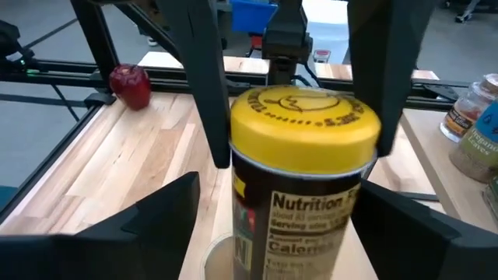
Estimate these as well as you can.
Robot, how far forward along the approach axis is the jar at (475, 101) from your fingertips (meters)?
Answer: 0.13m
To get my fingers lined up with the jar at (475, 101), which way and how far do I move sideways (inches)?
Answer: 8in to the right
